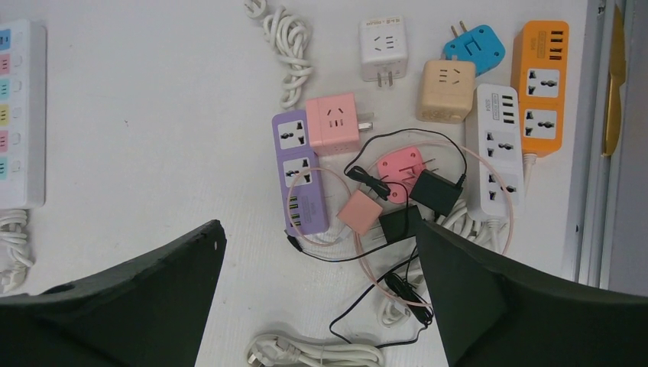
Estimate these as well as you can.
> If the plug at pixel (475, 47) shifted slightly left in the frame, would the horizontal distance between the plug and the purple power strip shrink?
yes
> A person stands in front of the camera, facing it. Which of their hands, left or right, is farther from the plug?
right
